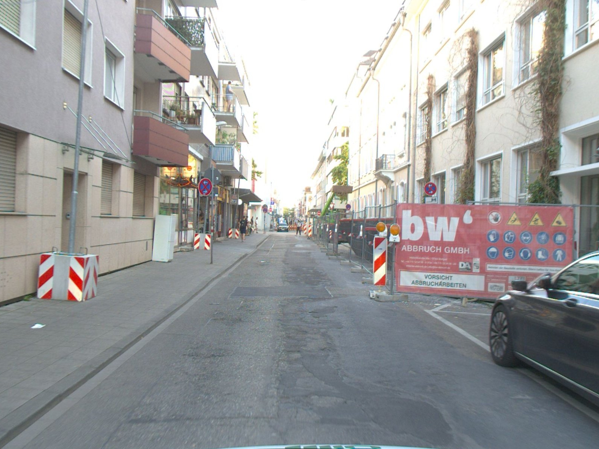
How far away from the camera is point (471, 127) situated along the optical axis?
76.3 ft

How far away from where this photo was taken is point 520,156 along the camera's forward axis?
758 inches

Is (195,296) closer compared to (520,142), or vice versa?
(195,296)

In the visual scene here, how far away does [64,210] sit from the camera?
1341cm

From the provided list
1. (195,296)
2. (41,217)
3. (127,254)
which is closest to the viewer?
(41,217)

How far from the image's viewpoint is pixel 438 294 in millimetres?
12339

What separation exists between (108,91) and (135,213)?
449cm

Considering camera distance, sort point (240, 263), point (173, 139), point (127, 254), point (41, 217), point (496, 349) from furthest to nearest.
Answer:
point (240, 263), point (173, 139), point (127, 254), point (41, 217), point (496, 349)

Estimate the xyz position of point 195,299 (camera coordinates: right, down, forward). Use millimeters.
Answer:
(-2161, 1494, 12579)

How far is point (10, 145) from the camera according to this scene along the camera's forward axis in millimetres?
10146

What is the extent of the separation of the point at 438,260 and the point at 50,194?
25.2 feet

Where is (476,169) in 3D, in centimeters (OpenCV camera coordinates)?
(678, -203, 2321)

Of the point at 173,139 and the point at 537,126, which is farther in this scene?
the point at 173,139

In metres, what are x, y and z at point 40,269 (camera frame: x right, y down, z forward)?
(-4.56, 0.75, 10.64)

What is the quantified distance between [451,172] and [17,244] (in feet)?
66.8

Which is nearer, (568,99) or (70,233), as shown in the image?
(70,233)

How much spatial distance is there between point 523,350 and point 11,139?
858cm

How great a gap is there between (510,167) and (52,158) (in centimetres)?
1417

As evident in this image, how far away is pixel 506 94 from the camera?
65.6ft

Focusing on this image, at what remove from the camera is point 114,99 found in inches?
634

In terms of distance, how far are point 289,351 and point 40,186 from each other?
6.08 metres

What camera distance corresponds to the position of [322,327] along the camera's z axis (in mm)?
9163

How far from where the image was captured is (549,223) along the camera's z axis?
1171 cm
